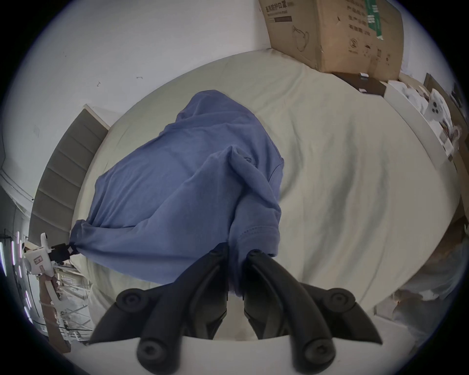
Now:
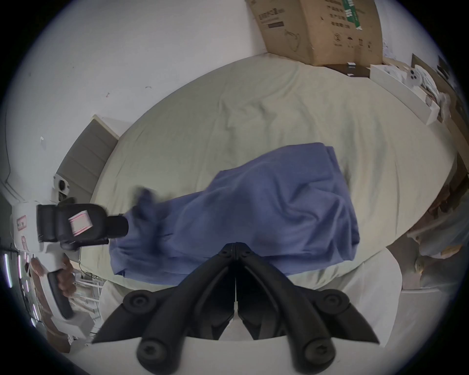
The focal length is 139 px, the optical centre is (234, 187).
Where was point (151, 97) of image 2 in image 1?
[142, 87]
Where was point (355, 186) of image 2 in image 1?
[328, 263]
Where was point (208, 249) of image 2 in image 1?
hidden
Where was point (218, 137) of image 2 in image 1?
[190, 164]
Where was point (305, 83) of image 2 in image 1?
[306, 94]
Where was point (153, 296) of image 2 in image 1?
on the gripper
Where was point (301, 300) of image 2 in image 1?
on the gripper
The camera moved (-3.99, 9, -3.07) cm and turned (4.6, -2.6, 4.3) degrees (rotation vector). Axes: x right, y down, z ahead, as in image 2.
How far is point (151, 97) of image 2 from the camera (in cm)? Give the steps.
In image 1: (142, 87)
Lens distortion: too large to triangulate
Depth by eye ~ 83.1 cm
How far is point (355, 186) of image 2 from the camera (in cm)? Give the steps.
In image 1: (328, 263)
Lens distortion: too large to triangulate
Depth by eye ~ 14.0 cm
